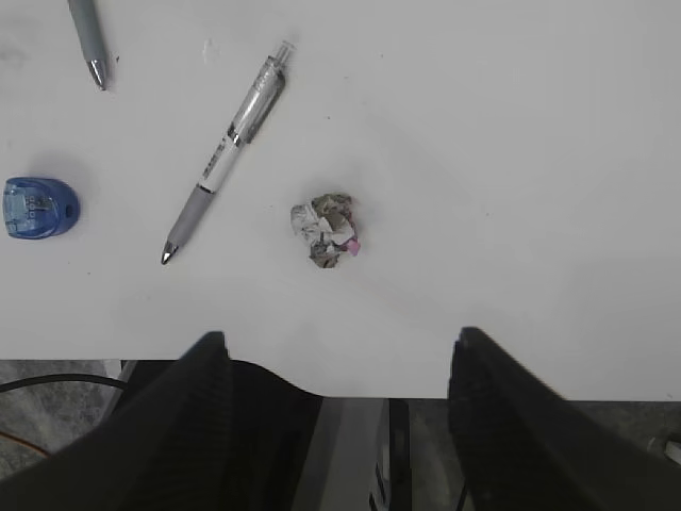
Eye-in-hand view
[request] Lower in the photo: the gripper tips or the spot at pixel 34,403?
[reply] The spot at pixel 34,403 is lower in the photo.
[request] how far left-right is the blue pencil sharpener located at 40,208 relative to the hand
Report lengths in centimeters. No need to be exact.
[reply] 17 cm to the left.
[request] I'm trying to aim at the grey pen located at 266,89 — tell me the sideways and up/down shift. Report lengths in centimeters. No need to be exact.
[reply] That's 4 cm to the left and 3 cm up.
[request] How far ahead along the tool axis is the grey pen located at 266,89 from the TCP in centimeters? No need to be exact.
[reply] 20 cm more.
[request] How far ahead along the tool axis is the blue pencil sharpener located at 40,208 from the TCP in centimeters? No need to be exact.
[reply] 20 cm in the pointing direction.
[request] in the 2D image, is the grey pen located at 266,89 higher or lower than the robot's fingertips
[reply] The grey pen located at 266,89 is higher in the 2D image.
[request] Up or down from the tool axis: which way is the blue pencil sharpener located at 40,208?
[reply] To aim directly at the blue pencil sharpener located at 40,208, the end effector must shift, in its own frame, down.
